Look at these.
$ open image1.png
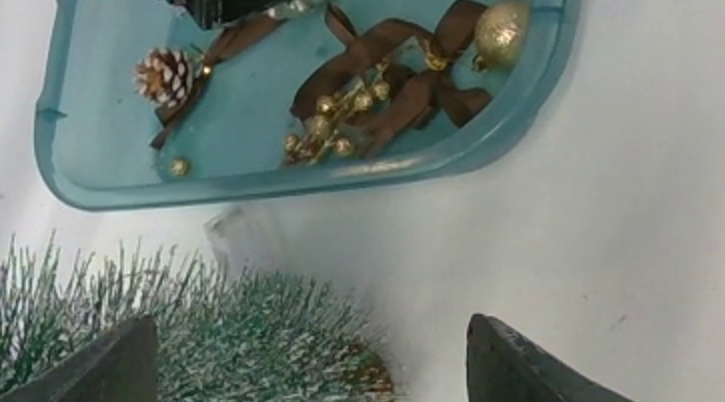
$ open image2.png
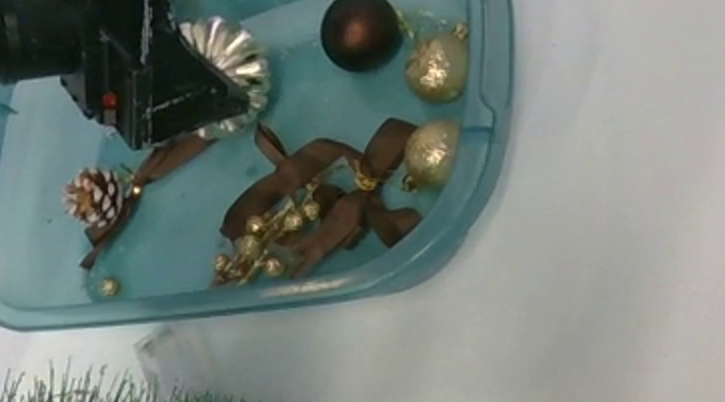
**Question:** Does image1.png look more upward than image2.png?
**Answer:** no

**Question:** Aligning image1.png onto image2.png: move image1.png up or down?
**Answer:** down

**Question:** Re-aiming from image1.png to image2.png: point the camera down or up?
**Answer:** up

